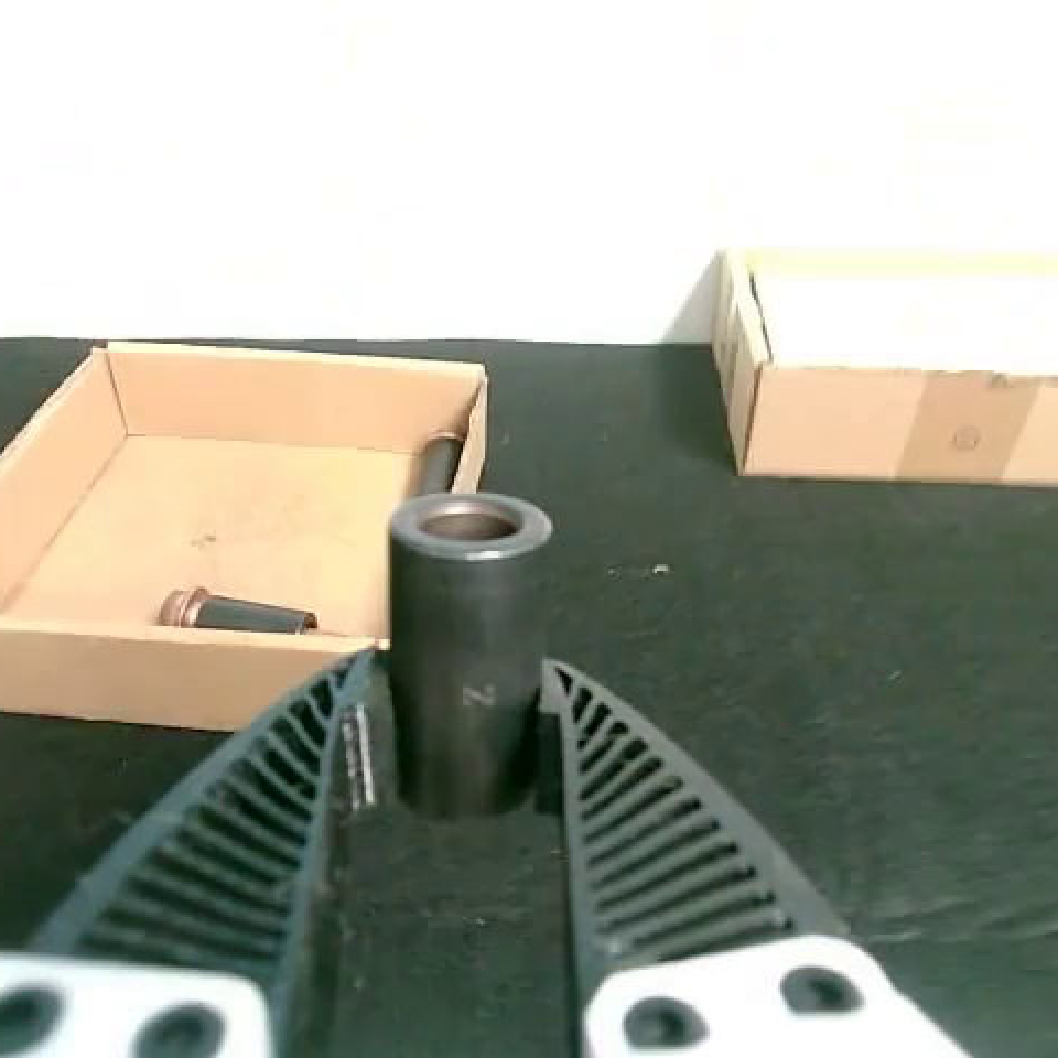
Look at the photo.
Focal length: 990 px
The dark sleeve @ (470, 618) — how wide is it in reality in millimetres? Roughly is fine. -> 19 mm
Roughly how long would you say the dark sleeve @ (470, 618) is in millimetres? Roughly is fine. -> 40 mm
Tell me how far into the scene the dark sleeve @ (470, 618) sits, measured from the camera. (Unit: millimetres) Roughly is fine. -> 114 mm
